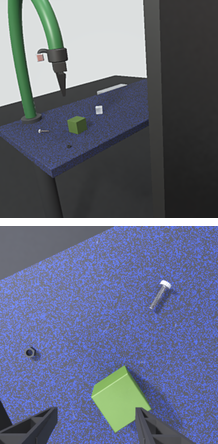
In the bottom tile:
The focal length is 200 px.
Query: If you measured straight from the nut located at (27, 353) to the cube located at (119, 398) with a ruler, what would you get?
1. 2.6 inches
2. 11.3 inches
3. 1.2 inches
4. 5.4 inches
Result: 4
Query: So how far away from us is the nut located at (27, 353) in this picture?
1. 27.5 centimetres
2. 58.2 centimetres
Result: 1
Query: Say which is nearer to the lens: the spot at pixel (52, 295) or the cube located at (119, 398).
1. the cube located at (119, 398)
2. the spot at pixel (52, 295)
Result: 1
